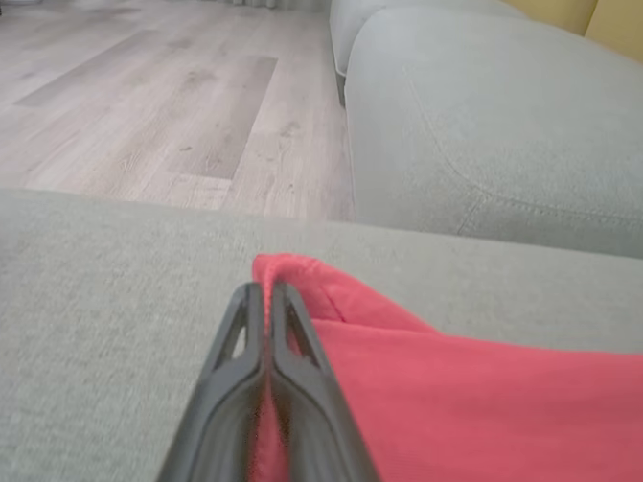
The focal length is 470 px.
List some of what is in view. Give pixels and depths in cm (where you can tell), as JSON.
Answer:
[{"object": "red cloth", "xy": [561, 450]}, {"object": "grey sofa seat", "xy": [561, 153], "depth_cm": 49.7}]

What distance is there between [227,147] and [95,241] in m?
1.06

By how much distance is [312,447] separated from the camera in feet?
0.22

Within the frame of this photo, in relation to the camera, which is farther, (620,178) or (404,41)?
(404,41)

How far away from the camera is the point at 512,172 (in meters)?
0.48

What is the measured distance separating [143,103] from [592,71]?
1199 mm

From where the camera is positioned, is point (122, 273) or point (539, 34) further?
point (539, 34)

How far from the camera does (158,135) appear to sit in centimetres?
126.5

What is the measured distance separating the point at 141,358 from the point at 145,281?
0.05 metres

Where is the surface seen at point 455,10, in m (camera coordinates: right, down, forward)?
(0.323, -0.560, 1.202)

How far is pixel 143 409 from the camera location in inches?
6.06

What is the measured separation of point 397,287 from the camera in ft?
0.78

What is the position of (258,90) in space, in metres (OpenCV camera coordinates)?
(-0.226, -0.536, 1.690)

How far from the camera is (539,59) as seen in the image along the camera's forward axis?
79.6cm

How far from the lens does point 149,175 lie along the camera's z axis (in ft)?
3.50

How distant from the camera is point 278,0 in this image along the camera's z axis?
3.24m

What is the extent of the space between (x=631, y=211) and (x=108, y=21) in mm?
2597

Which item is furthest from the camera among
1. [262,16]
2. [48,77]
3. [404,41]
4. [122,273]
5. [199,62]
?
[262,16]
